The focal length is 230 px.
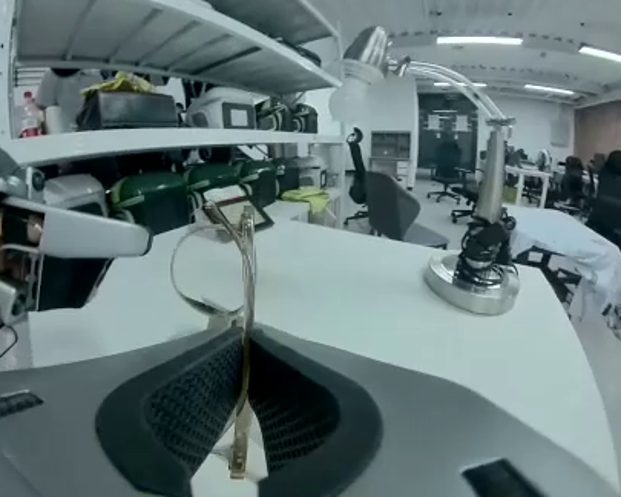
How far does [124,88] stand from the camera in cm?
40.2

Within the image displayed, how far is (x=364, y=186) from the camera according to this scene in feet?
8.322

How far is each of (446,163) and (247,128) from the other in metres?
4.326

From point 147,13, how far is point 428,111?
5658mm

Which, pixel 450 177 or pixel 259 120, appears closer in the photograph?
pixel 259 120

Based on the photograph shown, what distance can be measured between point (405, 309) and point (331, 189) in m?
1.543

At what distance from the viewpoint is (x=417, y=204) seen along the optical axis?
1207 mm

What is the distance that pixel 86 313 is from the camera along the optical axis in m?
0.227

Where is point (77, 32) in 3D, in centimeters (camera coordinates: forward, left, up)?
(29.5, 71.0, 68.6)

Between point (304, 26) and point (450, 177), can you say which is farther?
point (450, 177)

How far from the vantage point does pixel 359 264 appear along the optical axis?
1.407 feet

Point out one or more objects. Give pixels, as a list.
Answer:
- thin gold wire-framed glasses (250,273)

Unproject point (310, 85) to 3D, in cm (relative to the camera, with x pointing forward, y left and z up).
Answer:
(141.2, -5.2, 114.0)

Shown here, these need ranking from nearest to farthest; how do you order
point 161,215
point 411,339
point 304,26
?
point 411,339, point 161,215, point 304,26

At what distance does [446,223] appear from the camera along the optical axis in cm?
306.7

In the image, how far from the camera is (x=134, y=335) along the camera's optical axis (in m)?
0.222

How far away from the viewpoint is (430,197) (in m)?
4.464

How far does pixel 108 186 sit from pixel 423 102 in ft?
19.272
